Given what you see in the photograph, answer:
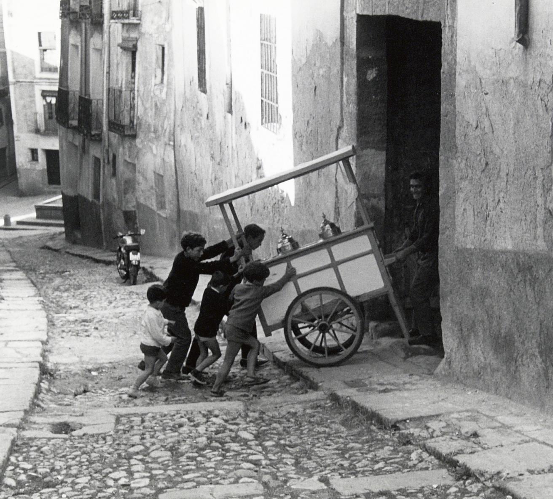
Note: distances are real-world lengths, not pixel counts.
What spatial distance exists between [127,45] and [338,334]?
525 inches

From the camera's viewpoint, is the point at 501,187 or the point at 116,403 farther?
the point at 116,403

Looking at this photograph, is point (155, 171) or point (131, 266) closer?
point (131, 266)

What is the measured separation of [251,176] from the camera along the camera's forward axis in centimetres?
1228

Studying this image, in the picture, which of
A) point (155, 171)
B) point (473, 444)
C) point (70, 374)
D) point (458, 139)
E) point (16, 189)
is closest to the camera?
point (473, 444)

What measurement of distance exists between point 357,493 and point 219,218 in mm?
9503

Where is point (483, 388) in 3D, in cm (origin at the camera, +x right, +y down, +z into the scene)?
(137, 92, 629)

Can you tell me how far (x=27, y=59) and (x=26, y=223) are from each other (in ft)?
28.6

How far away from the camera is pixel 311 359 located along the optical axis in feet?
24.2

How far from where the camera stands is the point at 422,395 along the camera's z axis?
638 centimetres

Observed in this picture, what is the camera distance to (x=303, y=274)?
726 cm

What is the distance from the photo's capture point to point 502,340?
604cm

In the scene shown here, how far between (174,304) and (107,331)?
2.91m

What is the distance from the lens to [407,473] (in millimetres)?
5070

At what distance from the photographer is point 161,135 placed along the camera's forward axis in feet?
60.8

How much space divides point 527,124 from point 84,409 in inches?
143

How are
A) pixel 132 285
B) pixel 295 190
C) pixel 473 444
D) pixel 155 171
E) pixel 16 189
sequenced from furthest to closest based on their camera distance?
pixel 16 189
pixel 155 171
pixel 132 285
pixel 295 190
pixel 473 444

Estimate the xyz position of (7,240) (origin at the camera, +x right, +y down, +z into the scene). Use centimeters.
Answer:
(-799, -28, 2830)

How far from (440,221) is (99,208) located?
1819cm

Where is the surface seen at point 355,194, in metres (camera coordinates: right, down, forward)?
(0.68, -0.47, 8.16)

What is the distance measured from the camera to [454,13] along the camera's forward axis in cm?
635

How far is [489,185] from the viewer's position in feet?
20.0
